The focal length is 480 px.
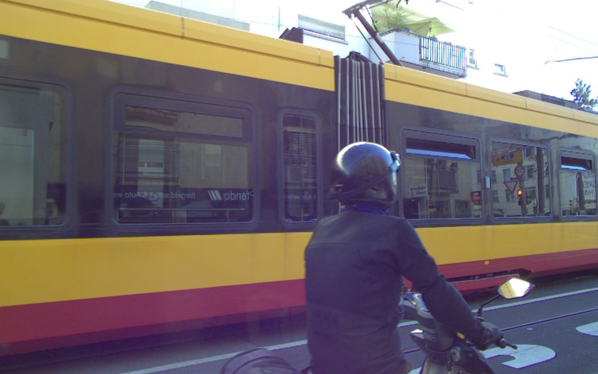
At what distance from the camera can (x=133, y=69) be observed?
4440 millimetres

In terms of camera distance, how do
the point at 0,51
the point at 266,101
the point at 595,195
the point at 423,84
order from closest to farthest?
the point at 0,51, the point at 266,101, the point at 423,84, the point at 595,195

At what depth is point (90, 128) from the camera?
630cm

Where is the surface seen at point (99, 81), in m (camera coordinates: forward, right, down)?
(4.19, -1.76, -0.89)

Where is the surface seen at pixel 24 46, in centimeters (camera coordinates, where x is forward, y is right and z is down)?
(393, -228, -112)

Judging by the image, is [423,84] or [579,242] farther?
[579,242]

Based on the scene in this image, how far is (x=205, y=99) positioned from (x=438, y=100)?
360cm

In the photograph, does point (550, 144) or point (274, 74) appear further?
point (550, 144)

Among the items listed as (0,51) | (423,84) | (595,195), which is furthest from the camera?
(595,195)

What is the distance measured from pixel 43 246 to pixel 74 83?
135cm

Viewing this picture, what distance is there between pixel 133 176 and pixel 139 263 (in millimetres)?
770

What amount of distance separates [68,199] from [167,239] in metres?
0.93

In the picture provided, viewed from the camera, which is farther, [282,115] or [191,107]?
[282,115]

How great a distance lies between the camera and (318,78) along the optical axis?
5.63 m

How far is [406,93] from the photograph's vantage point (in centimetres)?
642

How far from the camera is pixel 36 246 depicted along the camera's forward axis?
3.86 metres

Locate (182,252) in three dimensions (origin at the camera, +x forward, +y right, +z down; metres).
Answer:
(4.56, -1.13, 0.60)

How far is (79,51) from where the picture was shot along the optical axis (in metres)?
4.07

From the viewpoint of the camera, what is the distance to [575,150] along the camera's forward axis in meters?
9.28

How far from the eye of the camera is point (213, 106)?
4.82m

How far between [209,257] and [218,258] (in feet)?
0.35

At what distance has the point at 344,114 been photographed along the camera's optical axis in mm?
5753

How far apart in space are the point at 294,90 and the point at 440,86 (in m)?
2.63
